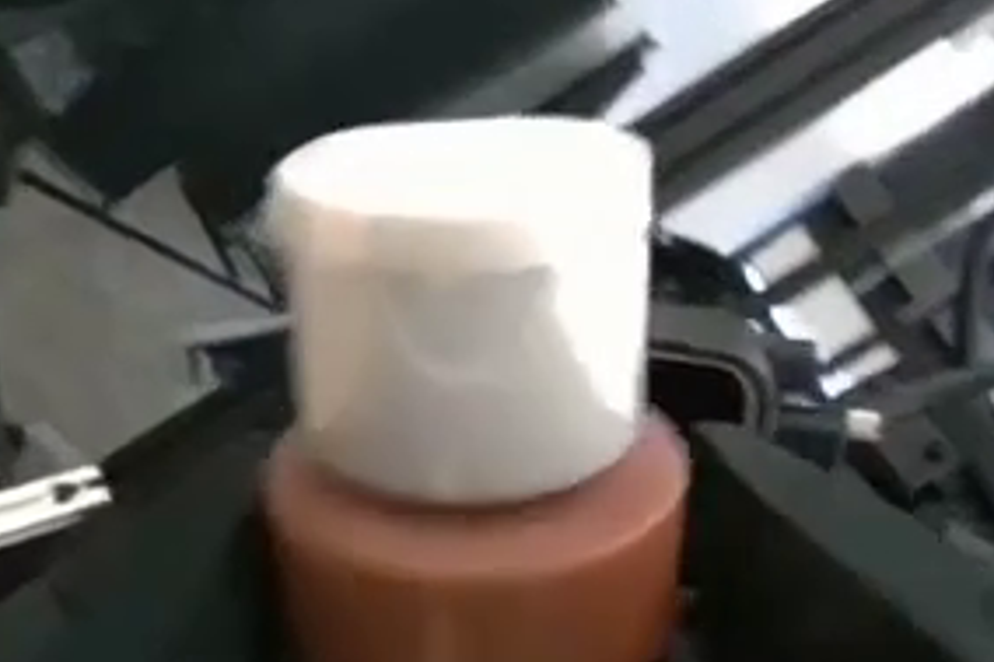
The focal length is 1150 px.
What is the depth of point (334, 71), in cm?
353.5
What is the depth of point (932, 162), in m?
3.480
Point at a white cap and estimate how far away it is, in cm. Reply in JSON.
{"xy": [460, 229], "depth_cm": 8.0}
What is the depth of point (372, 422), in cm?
8.6
